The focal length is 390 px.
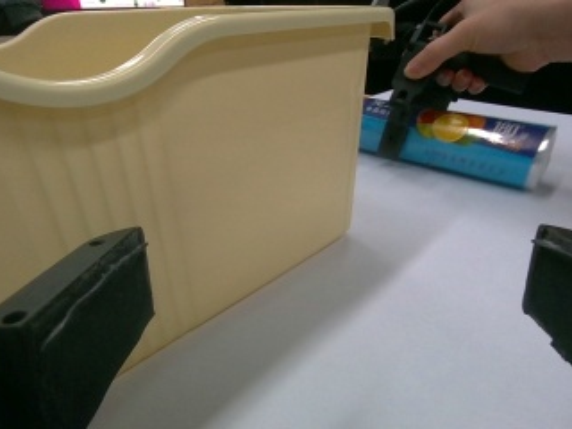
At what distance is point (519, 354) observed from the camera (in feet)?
0.654

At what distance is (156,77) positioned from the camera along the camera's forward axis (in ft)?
0.459

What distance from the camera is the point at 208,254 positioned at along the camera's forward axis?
20.5 cm

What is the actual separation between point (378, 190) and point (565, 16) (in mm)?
194

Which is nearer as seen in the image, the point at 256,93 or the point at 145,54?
the point at 145,54

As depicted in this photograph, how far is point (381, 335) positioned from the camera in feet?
0.701

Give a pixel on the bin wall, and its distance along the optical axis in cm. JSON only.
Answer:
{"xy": [188, 179], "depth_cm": 17.8}

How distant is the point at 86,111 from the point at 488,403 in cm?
20.9

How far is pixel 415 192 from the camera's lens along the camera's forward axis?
0.359 m

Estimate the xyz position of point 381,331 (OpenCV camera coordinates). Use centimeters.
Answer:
(5.4, 6.6, 21.6)

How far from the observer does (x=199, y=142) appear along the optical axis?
0.573 feet

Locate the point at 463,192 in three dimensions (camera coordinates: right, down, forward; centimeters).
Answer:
(16.7, -2.1, 35.8)

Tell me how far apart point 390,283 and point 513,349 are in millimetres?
77

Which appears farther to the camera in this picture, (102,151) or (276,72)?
(276,72)

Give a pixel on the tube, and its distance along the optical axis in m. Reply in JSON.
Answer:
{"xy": [472, 142], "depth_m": 0.361}

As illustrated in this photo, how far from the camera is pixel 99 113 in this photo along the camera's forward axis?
140mm

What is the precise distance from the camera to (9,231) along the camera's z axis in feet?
0.441

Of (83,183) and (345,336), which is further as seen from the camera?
(345,336)

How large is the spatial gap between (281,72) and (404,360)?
159 mm
